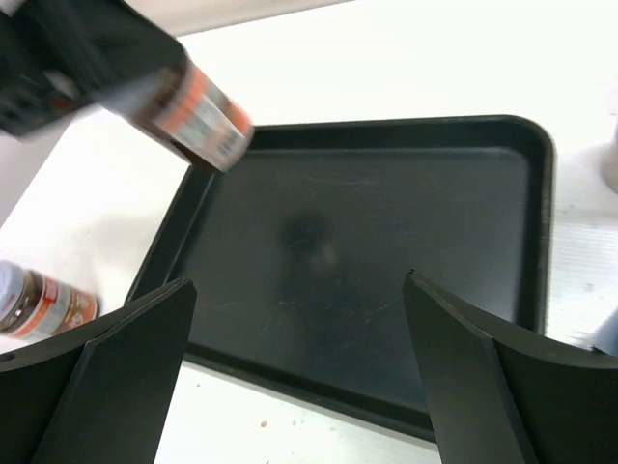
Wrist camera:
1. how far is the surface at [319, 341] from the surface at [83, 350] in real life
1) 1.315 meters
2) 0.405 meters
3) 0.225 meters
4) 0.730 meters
3
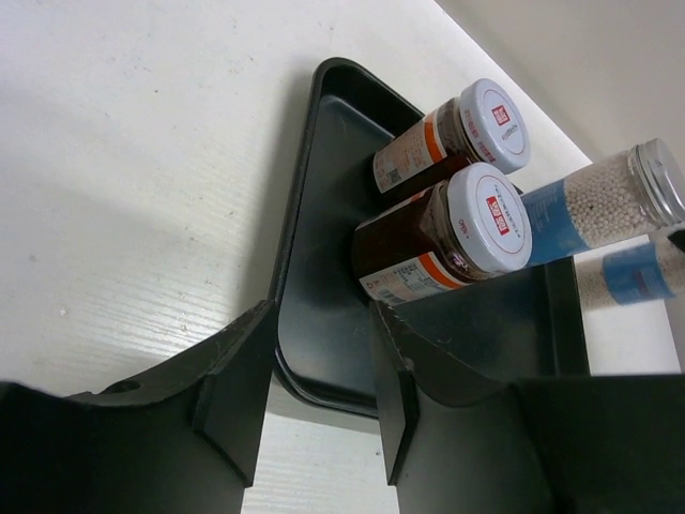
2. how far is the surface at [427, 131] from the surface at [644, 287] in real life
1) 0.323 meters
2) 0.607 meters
1
